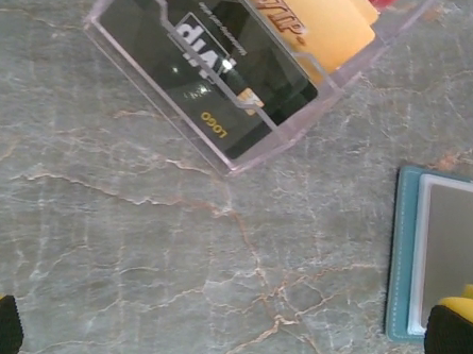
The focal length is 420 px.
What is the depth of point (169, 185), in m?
0.208
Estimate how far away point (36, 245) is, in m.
0.185
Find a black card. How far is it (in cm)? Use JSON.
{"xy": [234, 43], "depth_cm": 18.3}
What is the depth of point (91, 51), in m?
0.200
